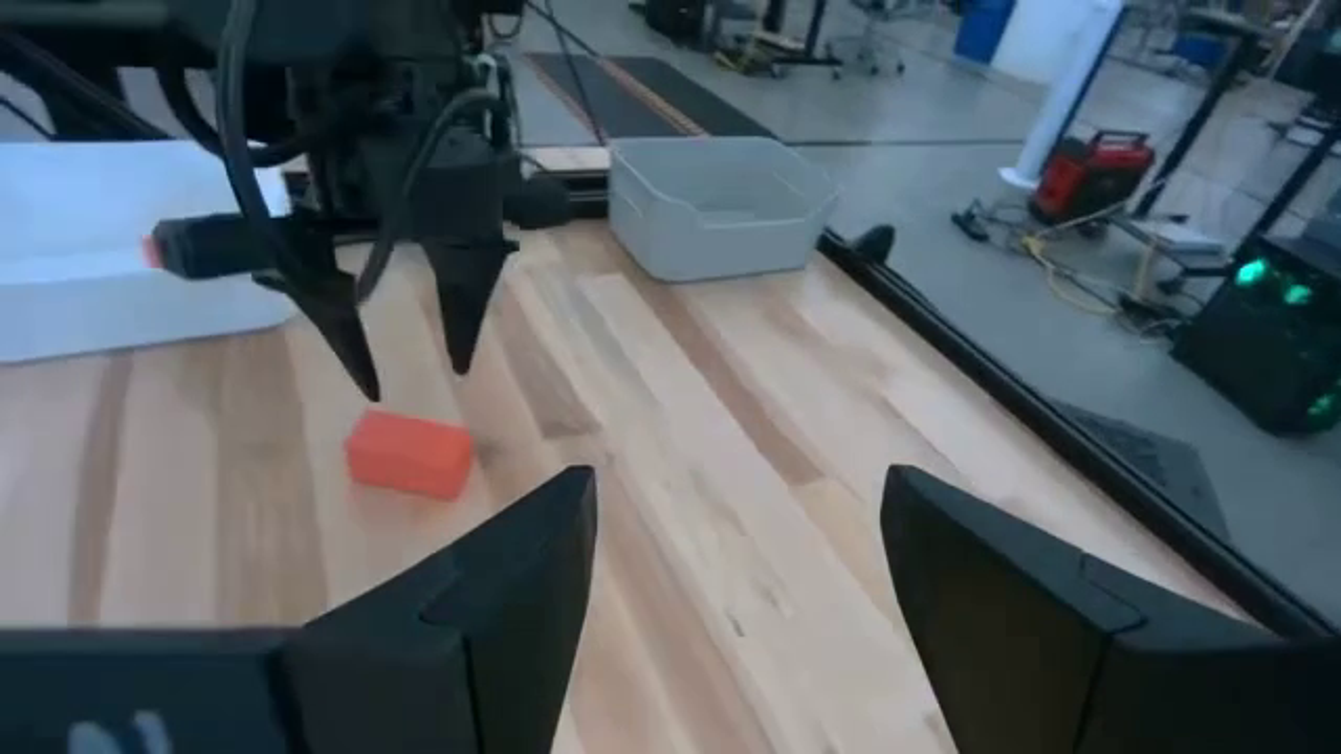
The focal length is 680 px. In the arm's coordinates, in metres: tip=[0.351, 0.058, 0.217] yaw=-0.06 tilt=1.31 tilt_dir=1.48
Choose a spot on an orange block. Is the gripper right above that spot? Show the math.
Orange block: pixel (407, 453)
Spot straight below the gripper: below the picture
Gap right in the picture ≈ -0.139 m
Gap up in the picture ≈ 0.196 m
Picture right, in the arm's axes = (cos(yaw), sin(yaw)) = (cos(-0.06), sin(-0.06)) = (0.998, -0.060)
Picture up, in the arm's axes = (-sin(yaw), cos(yaw)) = (0.060, 0.998)
Move = gap right × picture right + gap up × picture up = -0.139 × (0.998, -0.060) + 0.196 × (0.060, 0.998) = (-0.127, 0.204) m
Target = tip + move = (0.351, 0.058) + (-0.127, 0.204) = (0.224, 0.262) m
Distance to move = √((-0.127)² + 0.204²) = 0.240 m
Lined up (within 0.02 m)? 0.240 ≥ 0.02, so no
